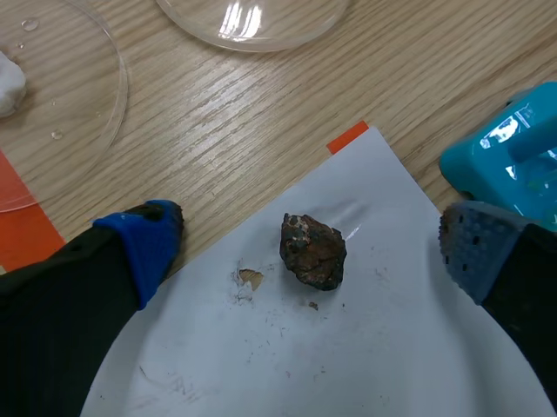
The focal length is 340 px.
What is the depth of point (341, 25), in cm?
14.4
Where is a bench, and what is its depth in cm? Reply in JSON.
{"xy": [262, 122], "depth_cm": 13.2}
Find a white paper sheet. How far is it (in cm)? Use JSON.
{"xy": [365, 366], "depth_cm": 11.7}
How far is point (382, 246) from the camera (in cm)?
12.6
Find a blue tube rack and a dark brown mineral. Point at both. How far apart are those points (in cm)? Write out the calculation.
Blue tube rack: pixel (509, 148), depth ≈ 12.1 cm
Dark brown mineral: pixel (313, 252), depth ≈ 10.4 cm
Difference across the image ≈ 8.0 cm
Depth difference = 12.1 - 10.4 = 1.7 cm
Straight-line distance = √(difference across the image² + depth difference²) = √(8.0² + 1.7²) = 8.2 cm
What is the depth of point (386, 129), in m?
0.136
